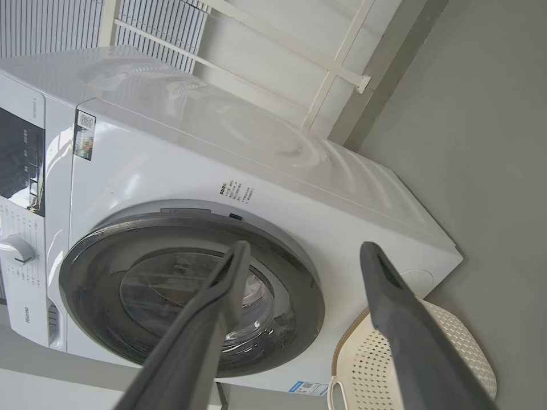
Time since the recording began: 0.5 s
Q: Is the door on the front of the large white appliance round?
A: Yes, it's round.
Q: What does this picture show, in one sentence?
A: A gripper's two dark fingers reach toward a white front-loading washing machine, with the whole view turned on its side.
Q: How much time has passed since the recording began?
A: 0.5 seconds have passed since the recording began.
Q: What's the distance between the control panel at pixel column 17, row 156 and the spot at column 492, row 111?
A: 35.2 inches
Q: What is the Euclidean distance between the spot at column 545, row 167 and the spot at column 356, row 141?
A: 29.3 inches
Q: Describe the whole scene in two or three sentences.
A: The view is tipped sideways and shows a white front-loading machine with a round dark door, a knob and a dark display. A cream basket with holes sits beside its base on a plain grey floor, and a white rack stands near it. Two dark gripper fingers extend into the view from the bottom edge.
Q: From where this photo was taken, how far away is the control panel at pixel column 17, row 156?
A: 16.4 inches
